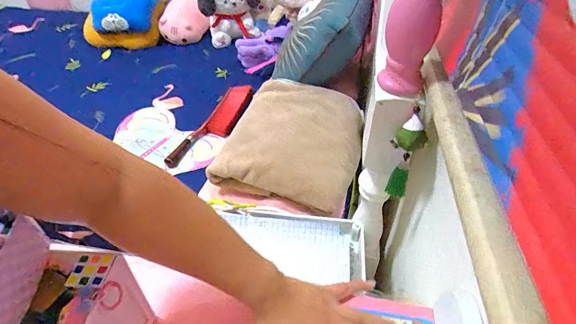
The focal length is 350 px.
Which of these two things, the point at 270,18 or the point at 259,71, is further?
the point at 270,18

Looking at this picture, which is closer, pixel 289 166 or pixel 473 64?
pixel 473 64

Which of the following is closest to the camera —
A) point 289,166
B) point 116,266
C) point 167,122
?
point 116,266

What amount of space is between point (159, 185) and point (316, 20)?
74.7 centimetres

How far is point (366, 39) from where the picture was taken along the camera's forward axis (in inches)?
40.29

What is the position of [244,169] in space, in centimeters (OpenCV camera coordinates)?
(-9.7, 1.6, 78.6)

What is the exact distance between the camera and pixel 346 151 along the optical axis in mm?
842

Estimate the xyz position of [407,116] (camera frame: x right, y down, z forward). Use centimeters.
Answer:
(16.7, -6.4, 48.7)

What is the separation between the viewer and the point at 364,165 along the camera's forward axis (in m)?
0.608

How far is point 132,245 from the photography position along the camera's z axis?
1.082 feet

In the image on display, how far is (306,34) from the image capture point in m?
0.967

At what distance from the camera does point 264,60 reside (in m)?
1.346

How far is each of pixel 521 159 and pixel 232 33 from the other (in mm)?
1459

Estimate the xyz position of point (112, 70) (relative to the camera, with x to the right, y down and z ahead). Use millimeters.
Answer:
(-754, -394, 1501)

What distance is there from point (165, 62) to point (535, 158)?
4.991ft

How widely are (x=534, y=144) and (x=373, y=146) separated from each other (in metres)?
0.320

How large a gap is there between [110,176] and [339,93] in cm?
78.8

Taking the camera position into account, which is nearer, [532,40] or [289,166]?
[532,40]

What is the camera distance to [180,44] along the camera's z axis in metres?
1.562

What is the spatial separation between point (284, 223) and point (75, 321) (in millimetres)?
410

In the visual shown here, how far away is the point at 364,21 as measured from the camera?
1007mm

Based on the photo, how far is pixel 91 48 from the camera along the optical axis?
61.73 inches

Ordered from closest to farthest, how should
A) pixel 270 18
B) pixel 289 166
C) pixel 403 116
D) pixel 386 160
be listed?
1. pixel 403 116
2. pixel 386 160
3. pixel 289 166
4. pixel 270 18
